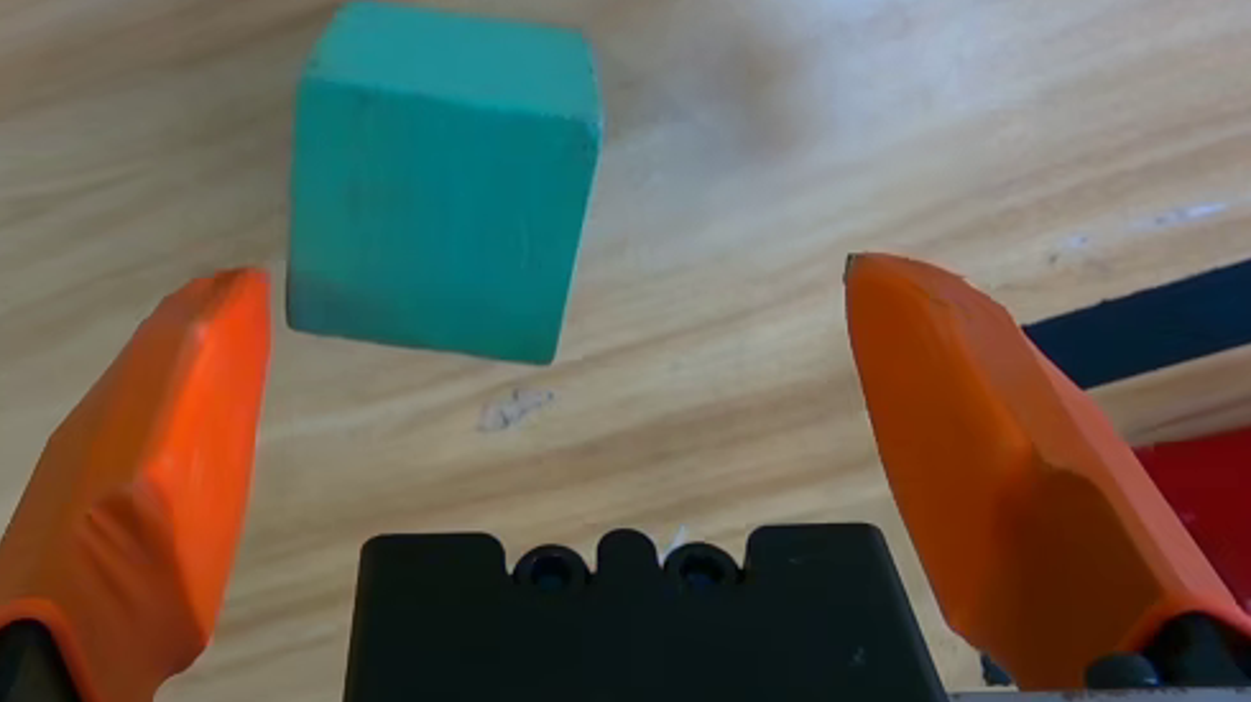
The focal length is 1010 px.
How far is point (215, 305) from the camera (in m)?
0.12
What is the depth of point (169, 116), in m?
0.18
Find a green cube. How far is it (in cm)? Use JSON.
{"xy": [445, 128], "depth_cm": 13.3}
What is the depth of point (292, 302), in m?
0.15
